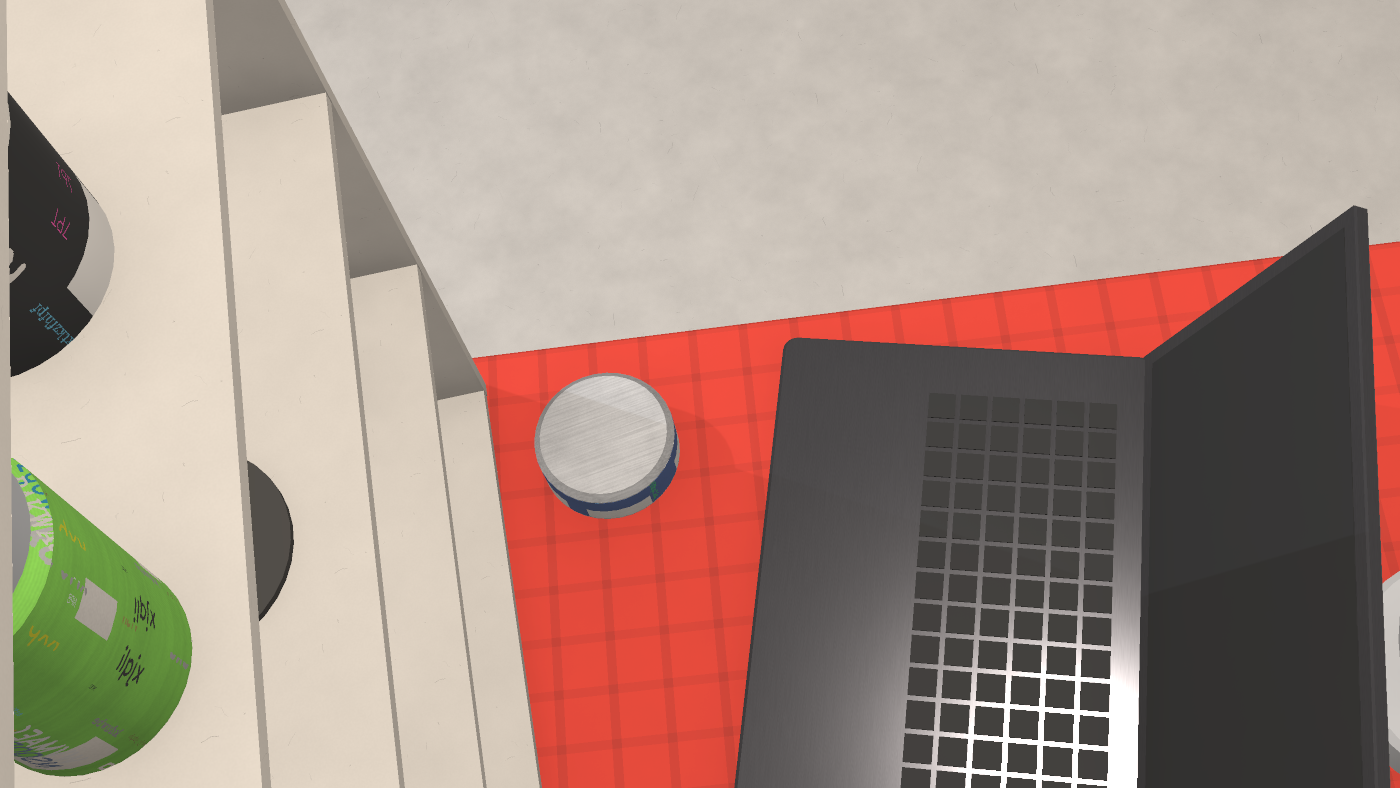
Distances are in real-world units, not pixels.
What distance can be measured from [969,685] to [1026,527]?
0.329 ft

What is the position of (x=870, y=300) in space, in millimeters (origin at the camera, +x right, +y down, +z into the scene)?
(186, -102, 1929)

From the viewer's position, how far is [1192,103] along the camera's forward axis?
1987mm

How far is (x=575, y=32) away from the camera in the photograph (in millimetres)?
2125

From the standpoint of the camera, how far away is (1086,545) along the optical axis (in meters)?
1.015

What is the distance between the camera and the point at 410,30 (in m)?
2.154

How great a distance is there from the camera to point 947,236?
1.951m

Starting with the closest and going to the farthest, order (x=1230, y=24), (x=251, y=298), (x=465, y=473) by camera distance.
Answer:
(x=251, y=298), (x=465, y=473), (x=1230, y=24)

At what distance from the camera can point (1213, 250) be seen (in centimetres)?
190.8

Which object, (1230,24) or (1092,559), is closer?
(1092,559)

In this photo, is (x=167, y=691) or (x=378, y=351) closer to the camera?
(x=167, y=691)

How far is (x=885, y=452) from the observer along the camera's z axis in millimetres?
1054

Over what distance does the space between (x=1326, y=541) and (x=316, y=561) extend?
471 millimetres

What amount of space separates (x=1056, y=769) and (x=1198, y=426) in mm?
205

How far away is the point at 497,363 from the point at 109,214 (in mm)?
531

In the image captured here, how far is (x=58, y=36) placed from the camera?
63.2cm

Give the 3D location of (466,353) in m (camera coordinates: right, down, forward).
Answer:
(-0.141, -0.024, 1.065)

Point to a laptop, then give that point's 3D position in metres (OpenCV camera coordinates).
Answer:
(1082, 556), at (0.220, 0.093, 1.014)
